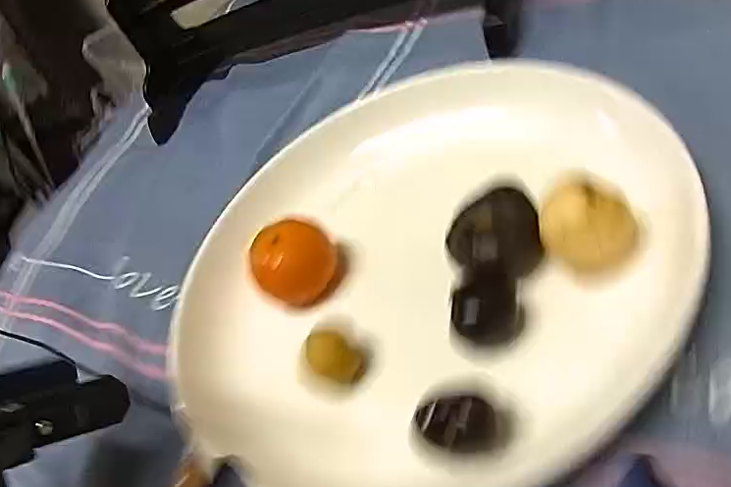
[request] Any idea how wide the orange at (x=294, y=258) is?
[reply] ~4 cm.
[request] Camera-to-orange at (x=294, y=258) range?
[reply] ~28 cm.
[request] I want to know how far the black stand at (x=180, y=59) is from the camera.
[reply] ~53 cm.
